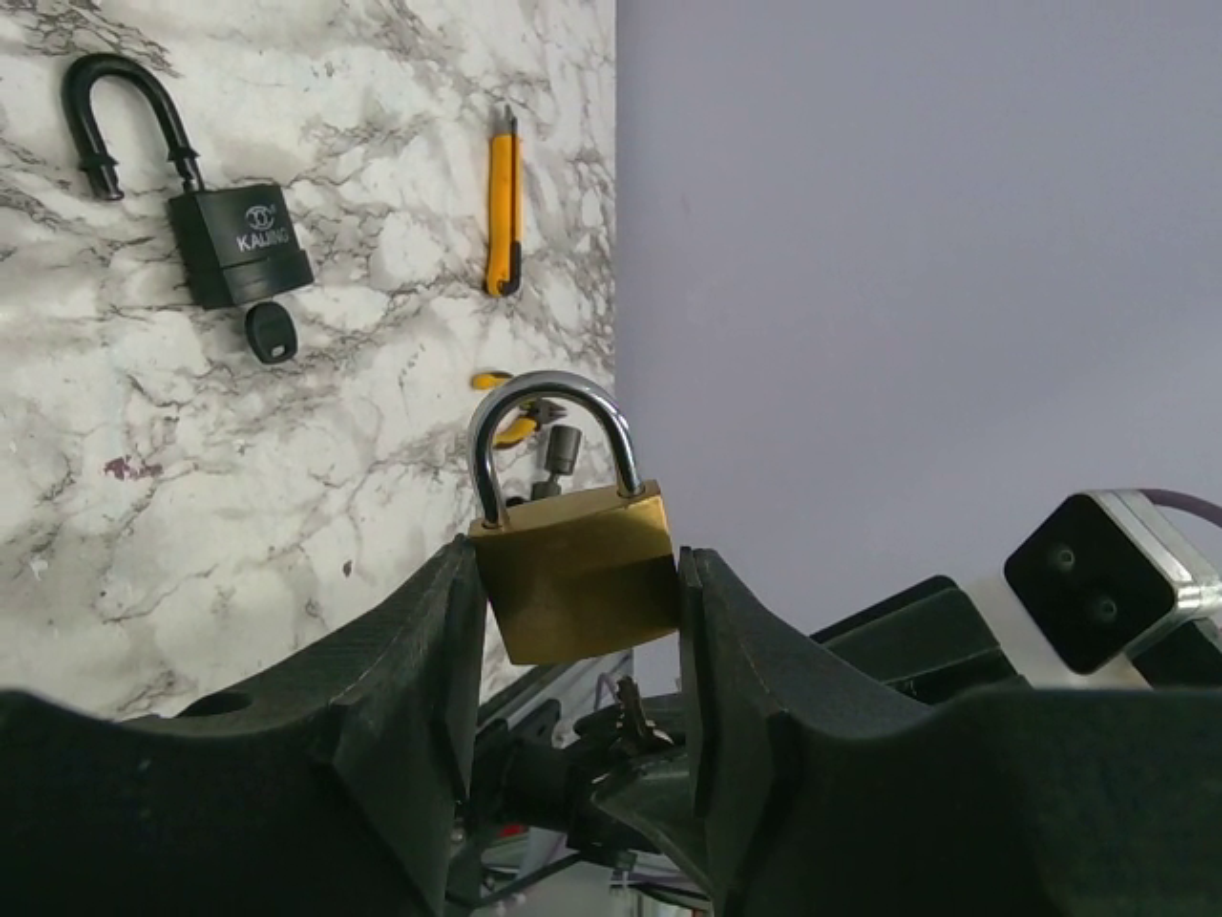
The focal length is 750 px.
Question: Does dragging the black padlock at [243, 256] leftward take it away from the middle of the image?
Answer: yes

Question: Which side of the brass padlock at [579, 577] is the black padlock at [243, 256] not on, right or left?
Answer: right

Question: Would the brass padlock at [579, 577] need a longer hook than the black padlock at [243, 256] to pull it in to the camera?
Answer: no

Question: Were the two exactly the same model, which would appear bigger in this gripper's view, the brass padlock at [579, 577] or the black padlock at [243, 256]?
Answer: the brass padlock

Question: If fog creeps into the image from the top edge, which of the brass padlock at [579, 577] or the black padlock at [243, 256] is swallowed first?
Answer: the black padlock

